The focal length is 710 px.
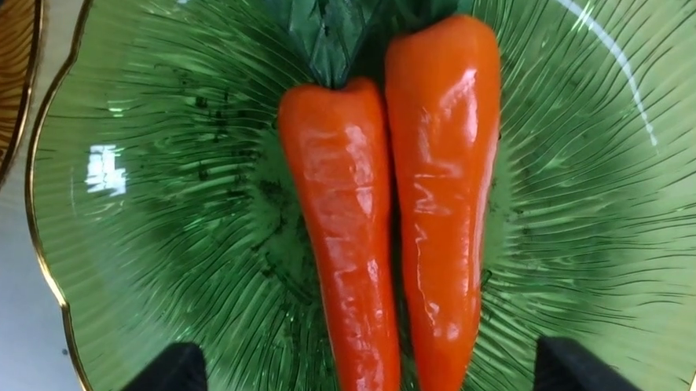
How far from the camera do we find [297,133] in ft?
0.78

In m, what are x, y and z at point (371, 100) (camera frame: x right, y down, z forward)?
(0.008, -0.032, 0.239)

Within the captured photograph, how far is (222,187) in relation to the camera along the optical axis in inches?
11.21

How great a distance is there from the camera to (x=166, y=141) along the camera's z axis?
10.94 inches

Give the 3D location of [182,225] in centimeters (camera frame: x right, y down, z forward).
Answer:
(-6.6, 1.2, 28.4)

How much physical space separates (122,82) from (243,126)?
49mm

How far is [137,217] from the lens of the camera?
0.28 meters

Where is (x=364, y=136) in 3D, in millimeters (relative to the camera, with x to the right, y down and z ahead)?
(6, -20, 235)

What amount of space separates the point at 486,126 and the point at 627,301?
0.301 feet

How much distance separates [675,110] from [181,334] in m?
0.20

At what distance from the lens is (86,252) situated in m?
0.27

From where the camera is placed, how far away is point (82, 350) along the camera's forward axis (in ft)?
0.88

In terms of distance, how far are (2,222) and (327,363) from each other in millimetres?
150

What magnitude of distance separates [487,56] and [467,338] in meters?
0.10

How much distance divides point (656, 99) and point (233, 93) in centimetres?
15.5

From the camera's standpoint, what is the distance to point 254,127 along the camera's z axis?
282 millimetres

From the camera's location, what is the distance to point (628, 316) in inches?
10.48

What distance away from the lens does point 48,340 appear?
0.30 meters
